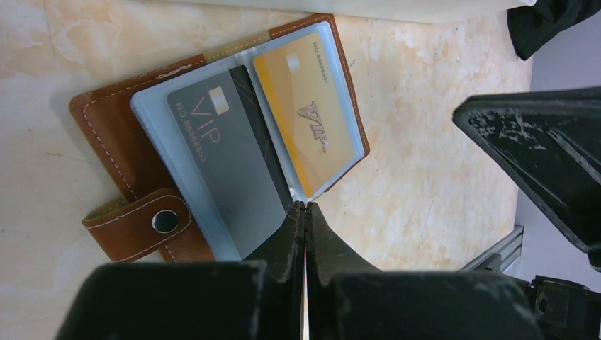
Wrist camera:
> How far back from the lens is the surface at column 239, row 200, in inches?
5.6 inches.
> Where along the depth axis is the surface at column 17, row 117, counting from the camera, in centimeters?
10.2 centimeters.
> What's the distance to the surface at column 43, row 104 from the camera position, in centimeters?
10.6 centimeters.
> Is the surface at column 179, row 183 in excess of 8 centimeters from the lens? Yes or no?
Yes.
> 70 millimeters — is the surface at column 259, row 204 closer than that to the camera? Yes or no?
No.
